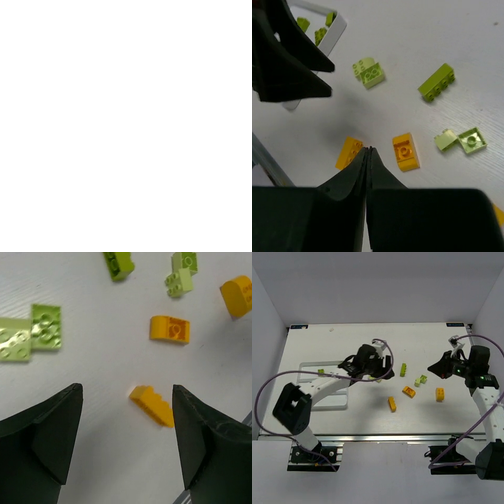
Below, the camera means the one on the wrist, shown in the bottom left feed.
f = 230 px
The distance between the camera and the orange brick at (153,406) comes out to 11.5in.
To bring the tool in line with the orange brick at (153,406), nudge it right.
